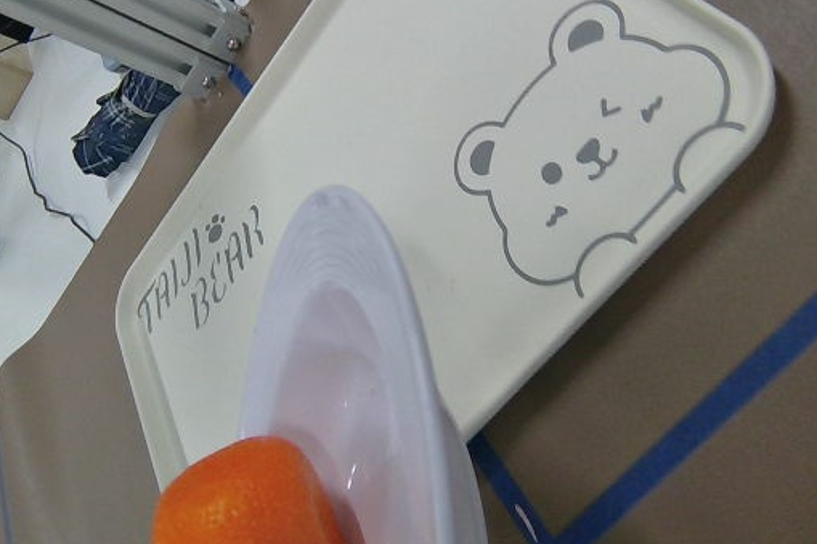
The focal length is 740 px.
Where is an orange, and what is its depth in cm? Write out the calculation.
Position in the image: (246, 515)
Edges: (158, 508), (333, 508)
Apparent span = 333 - 158 = 175 px
Actual span ≈ 4.7 cm
Distance = focal length · actual span / apparent span = 740 · 4.7 / 175 = 19.9 cm
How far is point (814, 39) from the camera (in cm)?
26.1
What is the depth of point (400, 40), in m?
0.407
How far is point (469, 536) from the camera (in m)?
0.148
